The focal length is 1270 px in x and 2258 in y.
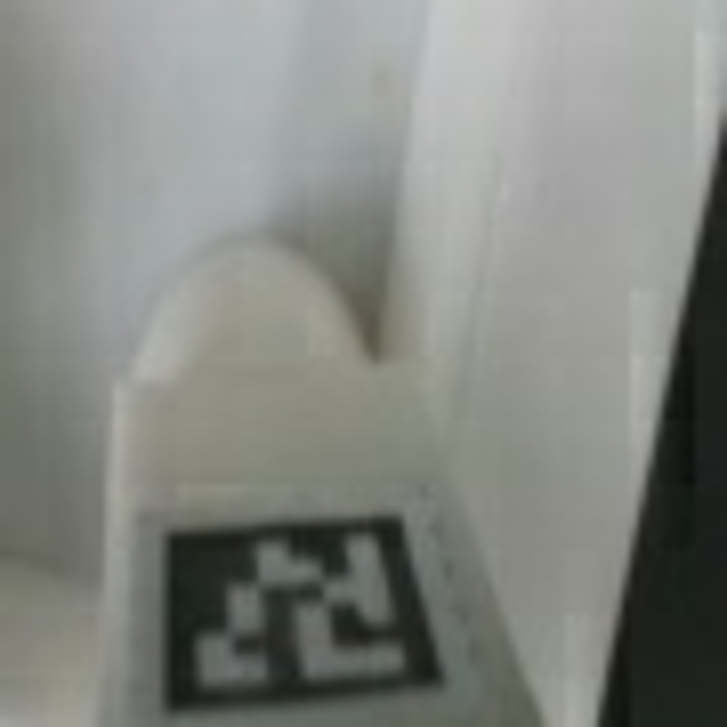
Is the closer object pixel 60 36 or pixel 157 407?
pixel 157 407

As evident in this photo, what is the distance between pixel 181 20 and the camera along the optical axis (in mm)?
148

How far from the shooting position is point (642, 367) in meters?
0.133

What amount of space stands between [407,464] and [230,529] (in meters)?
0.016

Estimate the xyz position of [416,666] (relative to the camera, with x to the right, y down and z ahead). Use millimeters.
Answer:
(4, 12, 86)

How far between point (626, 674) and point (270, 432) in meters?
0.080

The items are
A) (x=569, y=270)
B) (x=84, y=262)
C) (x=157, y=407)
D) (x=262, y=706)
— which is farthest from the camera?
(x=84, y=262)

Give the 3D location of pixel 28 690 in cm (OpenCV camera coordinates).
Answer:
(-3.8, 2.1, 14.1)

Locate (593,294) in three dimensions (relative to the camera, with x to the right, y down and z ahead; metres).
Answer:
(0.023, -0.004, 0.131)

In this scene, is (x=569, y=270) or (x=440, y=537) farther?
(x=569, y=270)

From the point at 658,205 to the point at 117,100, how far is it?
61 mm

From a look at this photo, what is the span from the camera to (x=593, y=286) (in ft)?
0.431

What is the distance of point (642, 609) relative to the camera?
0.170m

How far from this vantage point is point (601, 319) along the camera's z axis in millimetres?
132

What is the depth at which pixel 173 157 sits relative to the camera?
15.1 centimetres

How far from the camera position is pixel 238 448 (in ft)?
0.346

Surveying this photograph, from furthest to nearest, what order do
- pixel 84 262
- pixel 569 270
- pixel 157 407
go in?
pixel 84 262, pixel 569 270, pixel 157 407

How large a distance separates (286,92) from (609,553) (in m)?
0.048

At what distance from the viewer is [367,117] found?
15.3 cm

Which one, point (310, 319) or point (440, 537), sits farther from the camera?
point (310, 319)

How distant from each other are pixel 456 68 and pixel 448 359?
0.74 inches

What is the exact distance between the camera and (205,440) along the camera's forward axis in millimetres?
106
